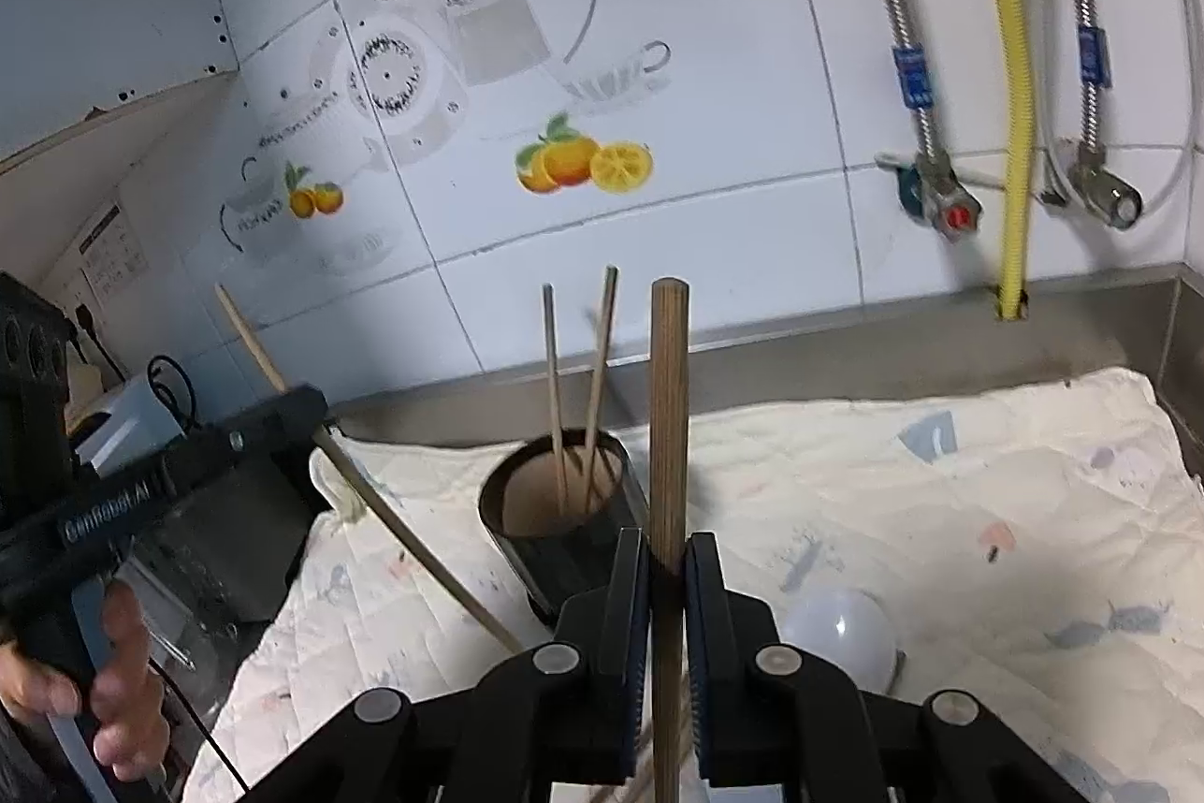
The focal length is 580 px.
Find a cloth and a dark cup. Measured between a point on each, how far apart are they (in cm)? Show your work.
Cloth: at (1035, 538), depth ≈ 32.1 cm
Dark cup: at (562, 555), depth ≈ 32.1 cm
Offset across the image ≈ 31.1 cm
Depth offset = 32.1 − 32.1 = 0.0 cm
Straight-line distance = √(offset across the image² + depth offset²) = √(31.1² + 0.0²) = 31.1 cm
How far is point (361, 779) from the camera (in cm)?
5.0
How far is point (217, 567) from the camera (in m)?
0.405
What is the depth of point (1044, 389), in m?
0.387
